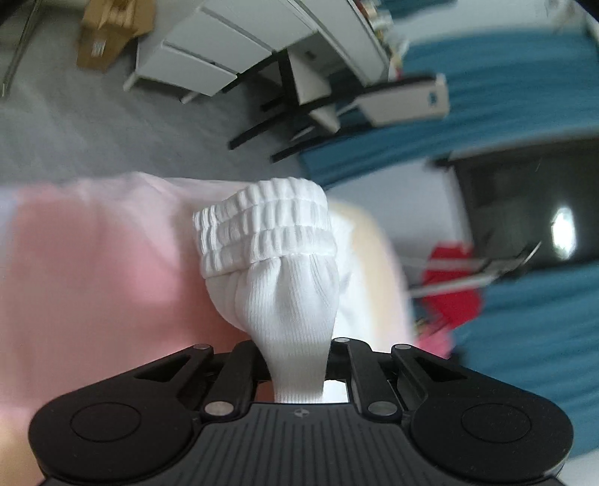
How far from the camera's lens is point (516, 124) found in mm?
1182

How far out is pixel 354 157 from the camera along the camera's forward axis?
5.480 ft

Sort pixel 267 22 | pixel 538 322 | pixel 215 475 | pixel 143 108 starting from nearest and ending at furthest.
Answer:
pixel 215 475 → pixel 267 22 → pixel 143 108 → pixel 538 322

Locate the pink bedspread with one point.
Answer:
(94, 292)

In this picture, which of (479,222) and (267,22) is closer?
(267,22)

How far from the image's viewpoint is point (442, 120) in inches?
55.04

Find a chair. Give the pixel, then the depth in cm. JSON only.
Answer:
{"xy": [374, 101], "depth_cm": 96.9}

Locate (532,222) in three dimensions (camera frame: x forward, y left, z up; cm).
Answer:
(137.3, -147.2, 23.3)

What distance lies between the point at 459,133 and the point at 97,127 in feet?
5.78

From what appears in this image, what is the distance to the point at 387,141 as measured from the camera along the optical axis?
5.147ft

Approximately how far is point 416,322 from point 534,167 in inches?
52.06

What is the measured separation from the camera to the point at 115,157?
710mm

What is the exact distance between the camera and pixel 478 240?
154.5 cm

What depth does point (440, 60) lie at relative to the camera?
132.3 centimetres

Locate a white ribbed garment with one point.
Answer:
(279, 269)

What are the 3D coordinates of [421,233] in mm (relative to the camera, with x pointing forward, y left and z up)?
(1654, -724, 156)

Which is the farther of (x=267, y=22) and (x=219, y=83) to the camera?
(x=219, y=83)

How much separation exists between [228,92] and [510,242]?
1.89m

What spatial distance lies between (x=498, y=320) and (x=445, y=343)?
40.7 cm

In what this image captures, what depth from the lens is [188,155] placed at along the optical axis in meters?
0.99
